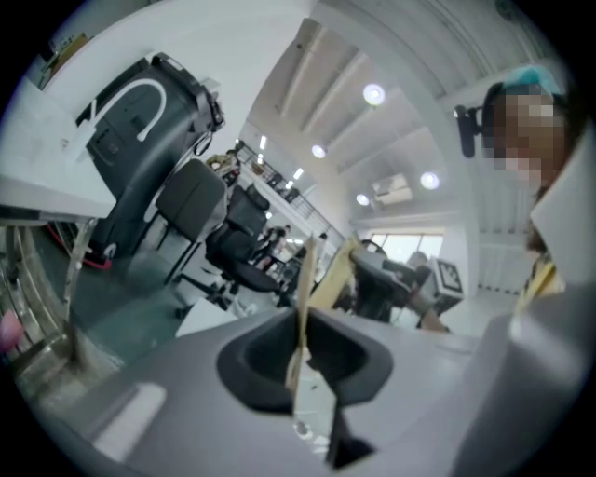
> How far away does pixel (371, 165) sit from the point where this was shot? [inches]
Estimated at 189.3 in.
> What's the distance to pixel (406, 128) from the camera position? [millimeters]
It's roughly 2996 mm from the lens.
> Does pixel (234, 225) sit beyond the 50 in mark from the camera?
no
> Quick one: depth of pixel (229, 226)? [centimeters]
Around 78.5 cm.
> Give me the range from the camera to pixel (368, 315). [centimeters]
It's 19.4 cm away.
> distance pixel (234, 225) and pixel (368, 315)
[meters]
approx 0.771 m
